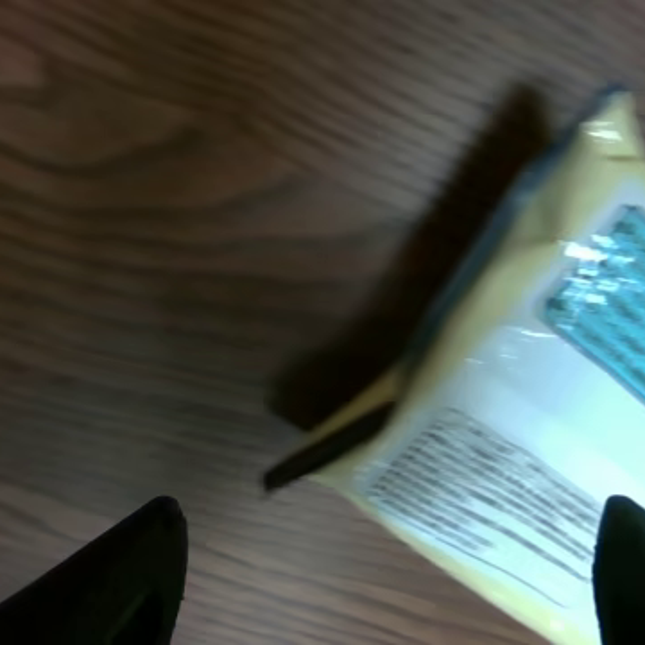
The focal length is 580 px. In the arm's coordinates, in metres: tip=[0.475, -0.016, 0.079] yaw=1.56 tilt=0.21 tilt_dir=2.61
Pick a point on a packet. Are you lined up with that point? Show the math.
Packet: pixel (611, 375)
Spot straight below the gripper: (347, 358)
Error right in the image ≈ 0.065 m
Error up in the image ≈ 0.007 m (as if seen from straight overhead; perspective puts the point's pixel below the landing spot)
Image right, in the arm's axes = (cos(yaw), sin(yaw)) = (cos(1.56), sin(1.56)) = (0.011, 1.000)
Image up, in the arm's axes = (-sin(yaw), cos(yaw)) = (-1.000, 0.011)
Move = error right × image right + error up × image up = 0.065 × (0.011, 1.000) + 0.007 × (-1.000, 0.011) = (-0.006, 0.065) m
Goal = tip + move = (0.475, -0.016) + (-0.006, 0.065) = (0.469, 0.049) m
Length of the move = √((-0.006)² + 0.065²) = 0.065 m
Lined up (within 0.02 m)? 0.065 ≥ 0.02, so no
